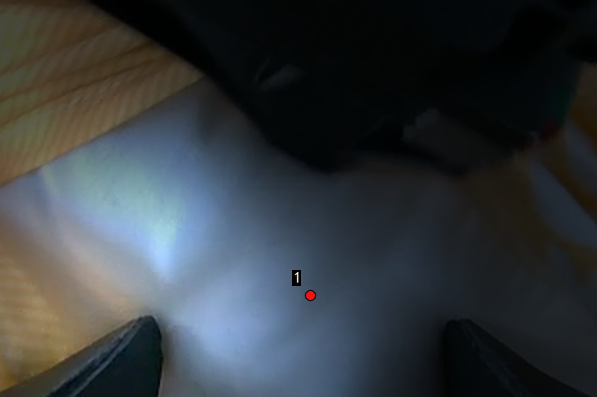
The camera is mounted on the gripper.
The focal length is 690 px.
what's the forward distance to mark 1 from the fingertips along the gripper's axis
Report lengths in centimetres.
0.6 centimeters
